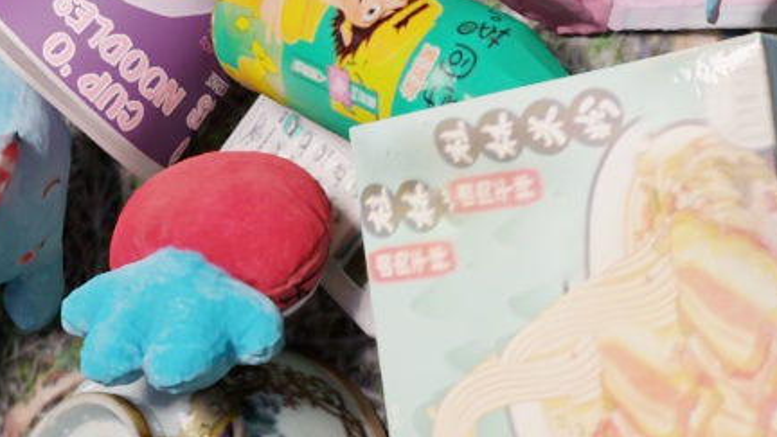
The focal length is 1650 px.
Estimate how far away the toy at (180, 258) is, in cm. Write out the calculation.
Endpoints: (72, 292), (313, 292)
Real span ≈ 9.0 cm
Span in pixels = 313 - 72 = 241 px
Depth = focal length × real span / span in pixels = 1650 × 9.0 / 241 = 61.6 cm
